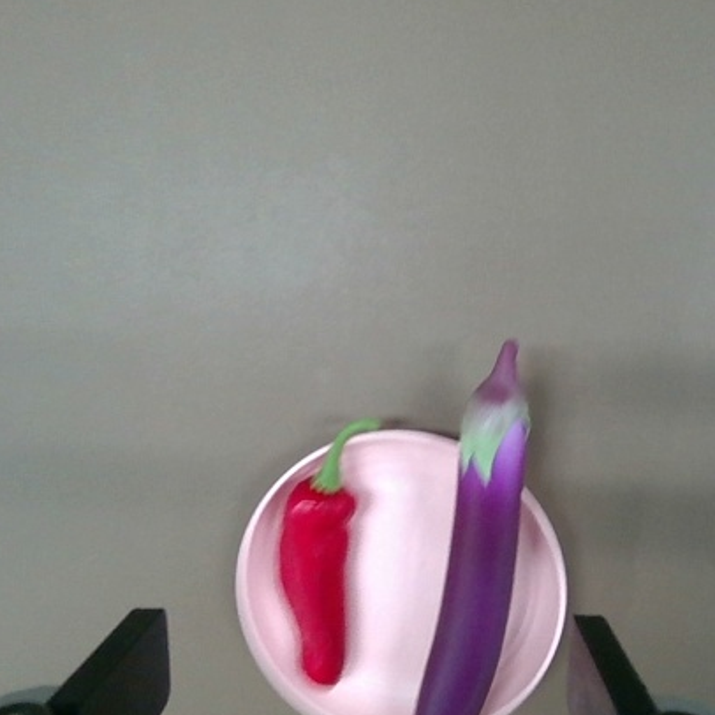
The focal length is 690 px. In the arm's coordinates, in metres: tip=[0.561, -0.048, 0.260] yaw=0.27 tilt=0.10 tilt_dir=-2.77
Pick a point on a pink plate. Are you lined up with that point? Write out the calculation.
Pink plate: at (400, 472)
Where the gripper would land: (438, 459)
Error right in the picture ≈ -0.024 m
Error up in the picture ≈ -0.010 m
Picture right, in the arm's axes = (cos(yaw), sin(yaw)) = (cos(0.27), sin(0.27)) = (0.964, 0.267)
Picture up, in the arm's axes = (-sin(yaw), cos(yaw)) = (-0.267, 0.964)
Move = error right * picture right + error up * picture up = -0.024 * (0.964, 0.267) + (-0.010) * (-0.267, 0.964) = (-0.020, -0.016) m
Target = tip + move = (0.561, -0.048) + (-0.020, -0.016) = (0.541, -0.064) m
Distance to move = sqrt((-0.020)^2 + (-0.016)^2) = 0.026 m
Lined up (within 0.02 m)? 0.026 >= 0.02, so no
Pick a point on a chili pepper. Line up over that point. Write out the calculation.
Chili pepper: at (319, 504)
Where the gripper would land: (438, 459)
Error right in the picture ≈ -0.066 m
Error up in the picture ≈ -0.020 m
Picture right, in the arm's axes = (cos(yaw), sin(yaw)) = (cos(0.27), sin(0.27)) = (0.964, 0.267)
Picture up, in the arm's axes = (-sin(yaw), cos(yaw)) = (-0.267, 0.964)
Move = error right * picture right + error up * picture up = -0.066 * (0.964, 0.267) + (-0.020) * (-0.267, 0.964) = (-0.058, -0.037) m
Target = tip + move = (0.561, -0.048) + (-0.058, -0.037) = (0.503, -0.085) m
Distance to move = sqrt((-0.058)^2 + (-0.037)^2) = 0.069 m
Lined up to begin with (within 0.02 m)? 0.069 >= 0.02, so no
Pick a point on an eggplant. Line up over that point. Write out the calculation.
Eggplant: at (467, 643)
Where the gripper would land: (438, 459)
Error right in the picture ≈ 0.019 m
Error up in the picture ≈ -0.090 m
Picture right, in the arm's axes = (cos(yaw), sin(yaw)) = (cos(0.27), sin(0.27)) = (0.964, 0.267)
Picture up, in the arm's axes = (-sin(yaw), cos(yaw)) = (-0.267, 0.964)
Move = error right * picture right + error up * picture up = 0.019 * (0.964, 0.267) + (-0.090) * (-0.267, 0.964) = (0.042, -0.082) m
Target = tip + move = (0.561, -0.048) + (0.042, -0.082) = (0.603, -0.130) m
Distance to move = sqrt(0.042^2 + (-0.082)^2) = 0.092 m
Lined up to begin with (within 0.02 m)? 0.092 >= 0.02, so no
